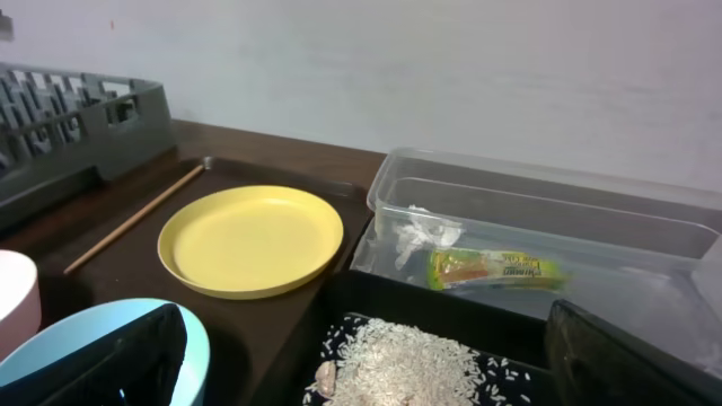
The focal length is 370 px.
Q1. left or right of the gripper, the small white cup at pixel (20, 315)?
A1. Left

Q2. What's the straight-line gap from fingertip to the light blue bowl at pixel (91, 323)?
A2. 23.6 centimeters

Q3. Camera distance of the small white cup at pixel (20, 315)?
A3. 26.0 centimeters

